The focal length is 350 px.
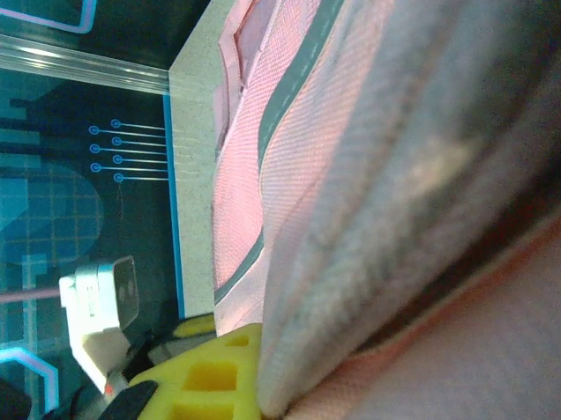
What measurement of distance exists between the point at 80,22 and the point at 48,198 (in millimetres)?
299

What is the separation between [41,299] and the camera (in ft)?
1.872

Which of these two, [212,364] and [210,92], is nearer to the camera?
[212,364]

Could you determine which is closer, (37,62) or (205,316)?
(205,316)

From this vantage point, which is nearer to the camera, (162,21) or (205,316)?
(205,316)

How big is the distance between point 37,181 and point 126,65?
0.275 meters

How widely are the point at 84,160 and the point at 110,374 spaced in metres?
0.544

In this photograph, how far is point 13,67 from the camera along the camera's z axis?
0.589 m

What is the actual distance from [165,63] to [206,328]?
2.036ft

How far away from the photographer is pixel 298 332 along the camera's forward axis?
0.196ft

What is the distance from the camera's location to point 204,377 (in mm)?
71

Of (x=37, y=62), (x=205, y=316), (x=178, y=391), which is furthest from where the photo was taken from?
(x=37, y=62)

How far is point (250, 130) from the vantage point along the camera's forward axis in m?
0.190

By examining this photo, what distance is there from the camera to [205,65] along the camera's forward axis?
20.88 inches

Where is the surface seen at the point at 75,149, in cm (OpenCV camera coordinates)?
(-37.7, -11.2, 63.3)

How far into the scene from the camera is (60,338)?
0.576 m

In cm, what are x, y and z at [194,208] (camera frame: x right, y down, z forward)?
(-14.4, -0.3, 58.0)

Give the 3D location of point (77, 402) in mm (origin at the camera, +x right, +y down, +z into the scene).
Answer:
(-134, 128, 225)

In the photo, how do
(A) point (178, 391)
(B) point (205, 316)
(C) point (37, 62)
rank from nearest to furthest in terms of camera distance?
1. (A) point (178, 391)
2. (B) point (205, 316)
3. (C) point (37, 62)

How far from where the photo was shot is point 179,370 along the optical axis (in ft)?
0.218

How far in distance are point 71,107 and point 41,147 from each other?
0.303 ft

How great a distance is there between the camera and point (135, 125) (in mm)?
702

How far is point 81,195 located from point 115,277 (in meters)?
0.490
